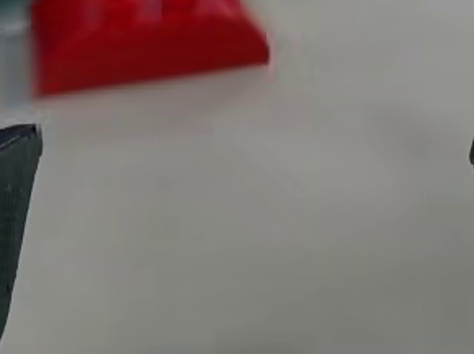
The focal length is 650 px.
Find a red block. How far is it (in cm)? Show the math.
Location: (146, 20)
Edge pixels: (31, 32), (240, 1)
Apparent size = sqrt((240 - 31)**2 + (32 - 1)**2) = 211 px
Physical size ~ 5.9 cm
Depth = focal length * physical size / apparent size = 650 * 5.9 / 211 = 18.2 cm
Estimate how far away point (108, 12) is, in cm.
17.0
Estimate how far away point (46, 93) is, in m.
0.17
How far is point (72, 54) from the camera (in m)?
0.17
